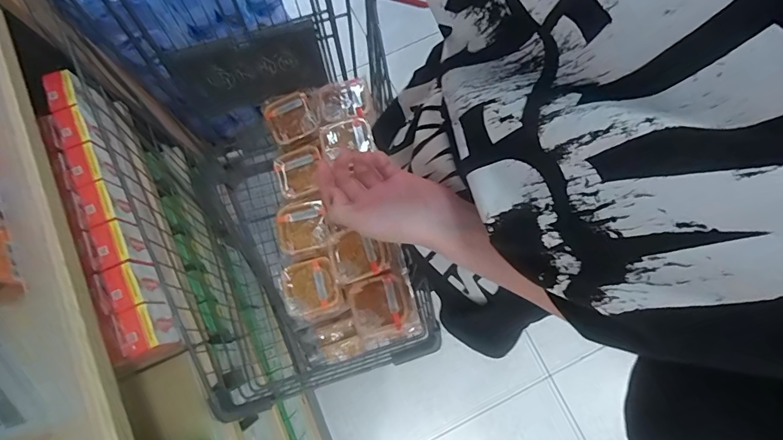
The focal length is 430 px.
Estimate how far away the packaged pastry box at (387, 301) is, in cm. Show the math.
Opposite edges: (375, 275), (393, 337)
Actual size ≈ 11.1 cm
Size in the image = √((393 - 375)² + (337 - 275)²) = 65 px
Depth = focal length × actual size / size in the image = 430 × 11.1 / 65 = 73.4 cm
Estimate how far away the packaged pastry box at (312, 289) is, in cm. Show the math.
Opposite edges: (303, 261), (320, 320)
Actual size ≈ 11.1 cm
Size in the image = √((320 - 303)² + (320 - 261)²) = 61 px
Depth = focal length × actual size / size in the image = 430 × 11.1 / 61 = 78.2 cm
